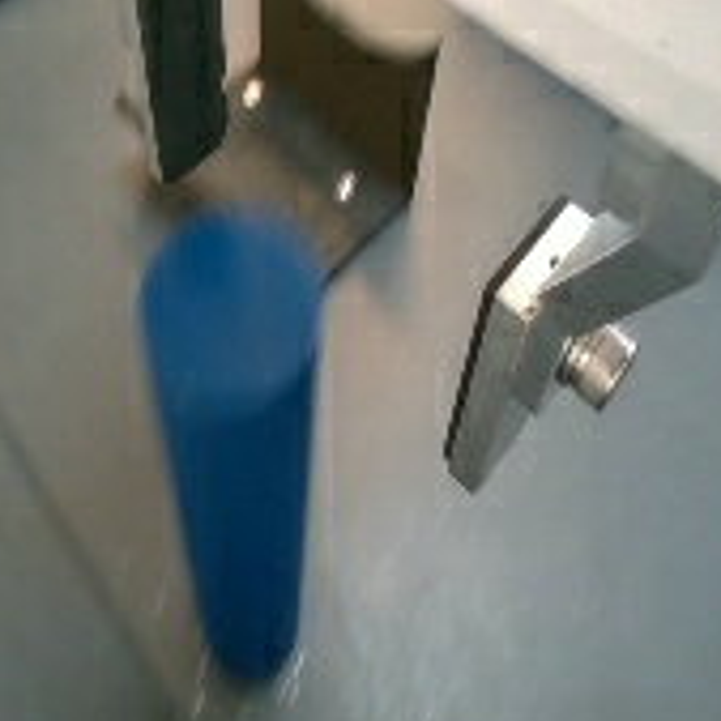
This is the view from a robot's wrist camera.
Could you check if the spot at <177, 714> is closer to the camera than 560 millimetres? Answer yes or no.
yes
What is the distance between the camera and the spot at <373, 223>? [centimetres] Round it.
35 centimetres
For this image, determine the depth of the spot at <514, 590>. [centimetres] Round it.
28 centimetres
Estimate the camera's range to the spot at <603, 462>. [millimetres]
314 millimetres
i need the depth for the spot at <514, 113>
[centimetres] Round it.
42 centimetres
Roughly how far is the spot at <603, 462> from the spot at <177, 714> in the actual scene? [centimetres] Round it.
20 centimetres
